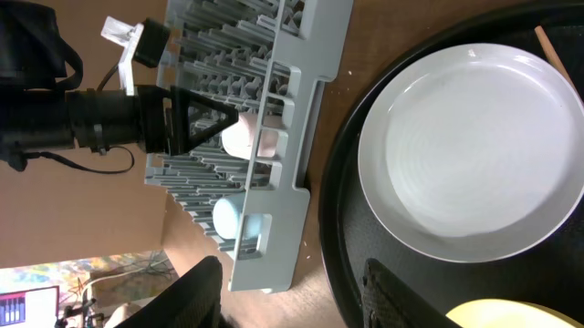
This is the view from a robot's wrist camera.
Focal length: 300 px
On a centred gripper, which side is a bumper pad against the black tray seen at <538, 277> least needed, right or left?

left

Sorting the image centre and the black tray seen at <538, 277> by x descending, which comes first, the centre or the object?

the object

